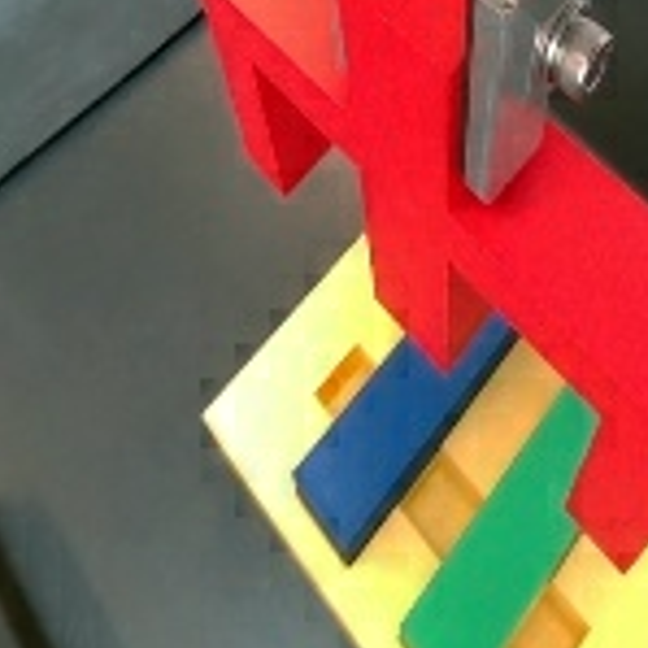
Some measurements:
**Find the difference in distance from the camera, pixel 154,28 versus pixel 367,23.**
Around 39.8 cm

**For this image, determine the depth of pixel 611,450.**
Around 13.9 cm

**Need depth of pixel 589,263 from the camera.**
Around 13.1 cm

